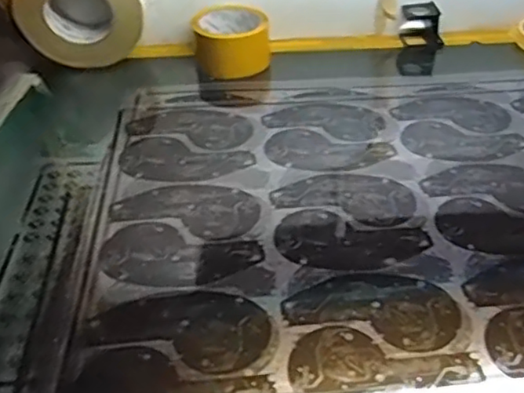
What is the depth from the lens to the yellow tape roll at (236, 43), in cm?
78.3
